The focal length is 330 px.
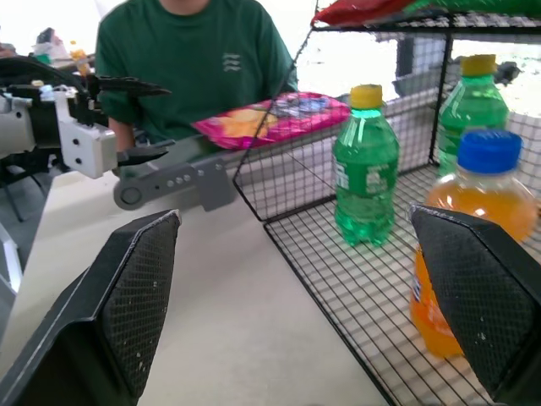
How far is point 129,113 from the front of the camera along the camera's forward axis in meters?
0.798

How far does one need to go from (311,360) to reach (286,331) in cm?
3.4

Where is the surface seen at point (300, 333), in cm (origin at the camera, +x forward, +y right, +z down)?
(28.4, 2.9, 11.1)

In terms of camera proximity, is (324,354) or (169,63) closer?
(324,354)

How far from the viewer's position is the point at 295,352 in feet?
0.885

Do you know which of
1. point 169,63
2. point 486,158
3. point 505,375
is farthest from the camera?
point 169,63

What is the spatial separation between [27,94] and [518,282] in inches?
13.77

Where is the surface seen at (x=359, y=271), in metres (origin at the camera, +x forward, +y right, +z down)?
(0.324, 0.090, 0.067)

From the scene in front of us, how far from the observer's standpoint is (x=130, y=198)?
39.5 cm

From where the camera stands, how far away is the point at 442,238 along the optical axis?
3.34 inches

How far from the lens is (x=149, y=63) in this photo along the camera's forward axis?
0.770 metres

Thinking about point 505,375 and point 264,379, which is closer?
point 505,375

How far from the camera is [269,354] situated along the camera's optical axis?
27.1 cm

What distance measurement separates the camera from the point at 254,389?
248mm

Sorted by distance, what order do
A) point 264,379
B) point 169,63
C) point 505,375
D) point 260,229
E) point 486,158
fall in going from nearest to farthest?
point 505,375 → point 486,158 → point 264,379 → point 260,229 → point 169,63

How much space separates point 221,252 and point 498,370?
0.342 meters

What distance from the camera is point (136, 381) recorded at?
67 mm

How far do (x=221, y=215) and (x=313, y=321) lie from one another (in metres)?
0.205

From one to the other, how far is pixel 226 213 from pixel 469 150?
0.318 meters

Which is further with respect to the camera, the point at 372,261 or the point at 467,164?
the point at 372,261

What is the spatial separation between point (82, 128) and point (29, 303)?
219mm

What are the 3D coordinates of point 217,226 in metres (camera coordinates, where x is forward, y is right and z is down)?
(0.430, -0.063, 0.030)

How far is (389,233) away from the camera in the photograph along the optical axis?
35.9 cm
